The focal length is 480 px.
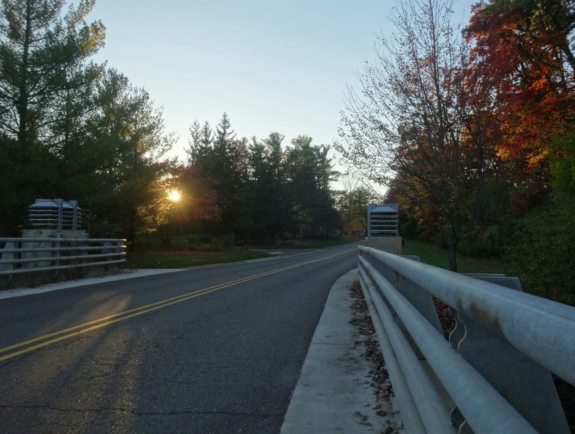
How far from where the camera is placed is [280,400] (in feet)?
15.0

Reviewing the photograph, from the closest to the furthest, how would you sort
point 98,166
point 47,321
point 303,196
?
1. point 47,321
2. point 98,166
3. point 303,196

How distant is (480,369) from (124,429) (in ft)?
9.75

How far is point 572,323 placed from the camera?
116 cm

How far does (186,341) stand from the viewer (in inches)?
265

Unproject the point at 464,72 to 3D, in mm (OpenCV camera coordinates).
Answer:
(3746, -3063, 10238)

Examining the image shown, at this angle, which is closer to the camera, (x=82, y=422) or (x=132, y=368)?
(x=82, y=422)

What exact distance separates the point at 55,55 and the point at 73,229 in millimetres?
9059

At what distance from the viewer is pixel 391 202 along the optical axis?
12471mm

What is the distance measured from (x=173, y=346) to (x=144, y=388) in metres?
1.64

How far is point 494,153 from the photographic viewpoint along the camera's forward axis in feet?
36.0

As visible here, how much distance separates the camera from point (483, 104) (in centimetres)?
1021

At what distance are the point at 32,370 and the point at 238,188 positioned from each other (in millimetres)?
47307

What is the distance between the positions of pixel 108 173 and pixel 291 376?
20.7 metres

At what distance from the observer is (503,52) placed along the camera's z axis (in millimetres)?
13597

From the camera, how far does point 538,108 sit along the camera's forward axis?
16.0m

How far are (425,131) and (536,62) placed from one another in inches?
372

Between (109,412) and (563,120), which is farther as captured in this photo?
(563,120)

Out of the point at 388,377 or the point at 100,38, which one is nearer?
the point at 388,377

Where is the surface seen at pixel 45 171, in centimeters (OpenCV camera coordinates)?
(-956, -178, 1912)

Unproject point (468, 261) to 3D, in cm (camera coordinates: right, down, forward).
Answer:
(790, 194, 2111)

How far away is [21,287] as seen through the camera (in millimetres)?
12187

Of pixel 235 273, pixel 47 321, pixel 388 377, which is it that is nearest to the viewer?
pixel 388 377
